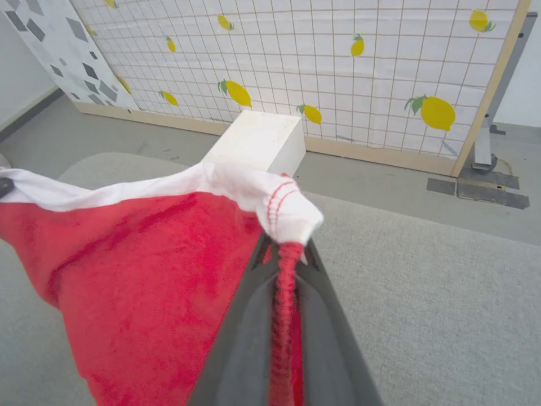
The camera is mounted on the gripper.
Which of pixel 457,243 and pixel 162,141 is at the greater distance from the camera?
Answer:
Pixel 162,141.
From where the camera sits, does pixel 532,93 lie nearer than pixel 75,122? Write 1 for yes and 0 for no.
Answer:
1
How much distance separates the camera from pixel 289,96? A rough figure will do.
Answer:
0.82m.
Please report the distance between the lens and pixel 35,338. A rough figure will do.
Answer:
0.32m.
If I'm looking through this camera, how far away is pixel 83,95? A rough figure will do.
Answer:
1.34m.
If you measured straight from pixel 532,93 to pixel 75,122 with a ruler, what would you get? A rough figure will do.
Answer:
1.92m.
